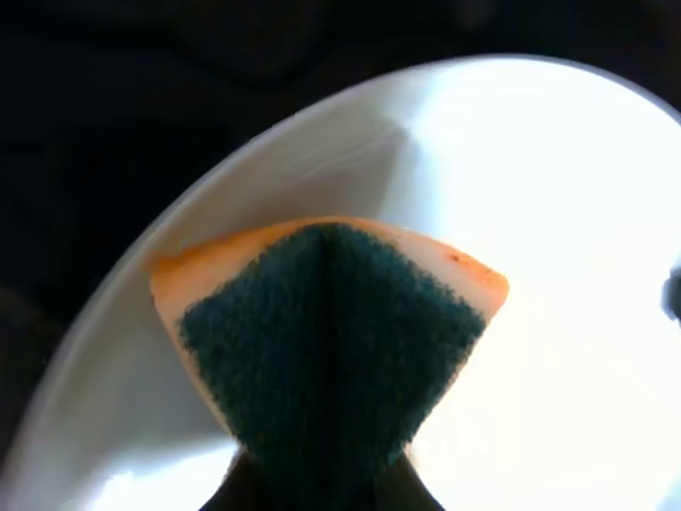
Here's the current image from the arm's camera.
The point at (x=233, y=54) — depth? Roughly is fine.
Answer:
About 9 cm from the camera.
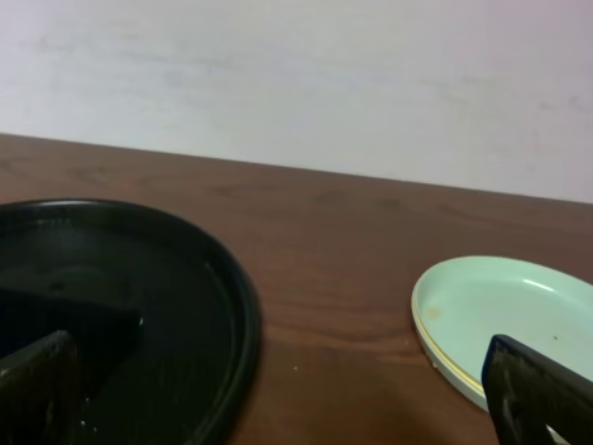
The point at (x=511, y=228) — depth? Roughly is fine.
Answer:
About 51 cm from the camera.
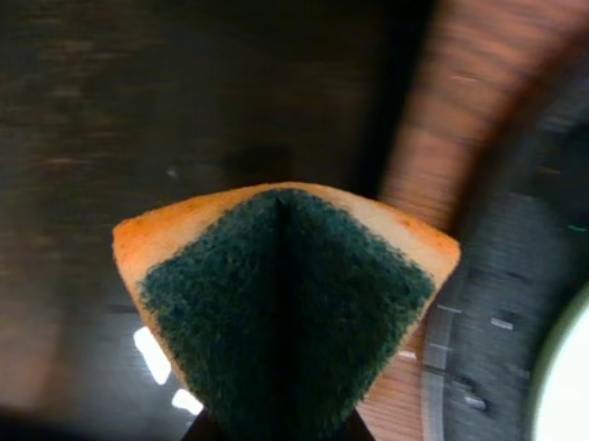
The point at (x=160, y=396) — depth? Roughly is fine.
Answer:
About 20 cm from the camera.
